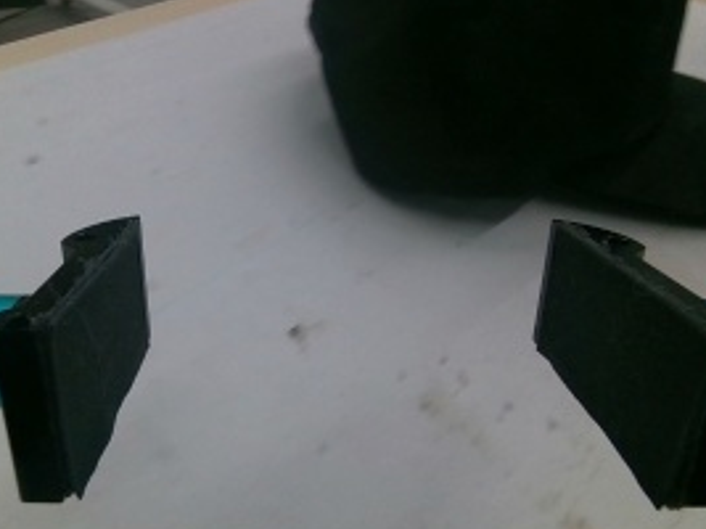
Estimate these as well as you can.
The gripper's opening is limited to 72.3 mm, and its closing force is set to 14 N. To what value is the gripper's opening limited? The gripper's opening is limited to 72.3 mm.
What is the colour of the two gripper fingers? Black
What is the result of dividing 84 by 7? Dividing 84 by 7 gives 12.
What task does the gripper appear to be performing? Approaching a cap, apparently to grasp it
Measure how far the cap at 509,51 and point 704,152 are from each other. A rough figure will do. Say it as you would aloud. Thirteen centimetres.
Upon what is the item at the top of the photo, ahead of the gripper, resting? The cap is resting on a white table.
